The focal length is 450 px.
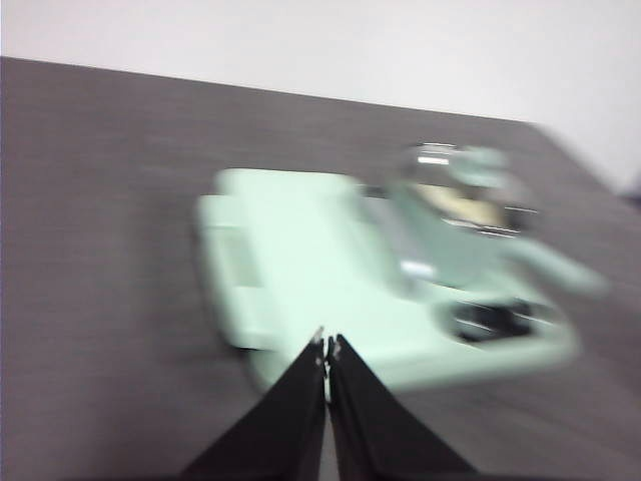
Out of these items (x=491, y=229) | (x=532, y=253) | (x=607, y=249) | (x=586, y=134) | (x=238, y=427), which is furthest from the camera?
(x=586, y=134)

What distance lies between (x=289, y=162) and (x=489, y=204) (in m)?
0.319

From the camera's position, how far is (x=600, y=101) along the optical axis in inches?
46.46

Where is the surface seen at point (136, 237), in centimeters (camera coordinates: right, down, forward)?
(-21.3, -0.3, 50.8)

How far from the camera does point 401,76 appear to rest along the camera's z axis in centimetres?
93.1

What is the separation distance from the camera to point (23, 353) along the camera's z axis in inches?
15.12

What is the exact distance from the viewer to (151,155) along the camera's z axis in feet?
2.015

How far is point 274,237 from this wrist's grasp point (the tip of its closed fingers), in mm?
327

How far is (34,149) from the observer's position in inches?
21.95

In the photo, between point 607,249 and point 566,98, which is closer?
point 607,249

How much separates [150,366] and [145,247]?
0.148m

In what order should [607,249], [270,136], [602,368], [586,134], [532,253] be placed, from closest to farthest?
[532,253], [602,368], [270,136], [607,249], [586,134]

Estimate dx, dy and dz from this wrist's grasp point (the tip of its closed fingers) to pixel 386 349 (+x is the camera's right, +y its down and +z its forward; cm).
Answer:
(4.8, 6.2, 26.2)

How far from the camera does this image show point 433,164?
55.1cm

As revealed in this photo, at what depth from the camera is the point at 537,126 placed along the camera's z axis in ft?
3.722

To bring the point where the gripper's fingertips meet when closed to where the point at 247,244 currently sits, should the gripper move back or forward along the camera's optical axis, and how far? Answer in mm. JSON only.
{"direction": "forward", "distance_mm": 310}

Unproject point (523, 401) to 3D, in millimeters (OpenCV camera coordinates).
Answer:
(214, 176, 500)

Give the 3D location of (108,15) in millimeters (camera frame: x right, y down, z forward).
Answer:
(-327, -336, 681)

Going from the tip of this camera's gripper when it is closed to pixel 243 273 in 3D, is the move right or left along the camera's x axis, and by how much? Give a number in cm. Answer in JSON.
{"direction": "left", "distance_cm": 7.9}

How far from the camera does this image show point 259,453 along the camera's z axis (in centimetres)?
7.2

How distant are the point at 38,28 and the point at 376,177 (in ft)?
1.797

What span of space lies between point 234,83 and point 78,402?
616 millimetres

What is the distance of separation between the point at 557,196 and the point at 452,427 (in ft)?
1.962

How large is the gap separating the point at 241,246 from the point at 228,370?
0.117 metres

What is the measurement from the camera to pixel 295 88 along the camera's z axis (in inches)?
34.29

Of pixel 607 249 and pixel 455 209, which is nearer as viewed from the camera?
pixel 455 209

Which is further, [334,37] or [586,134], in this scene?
[586,134]
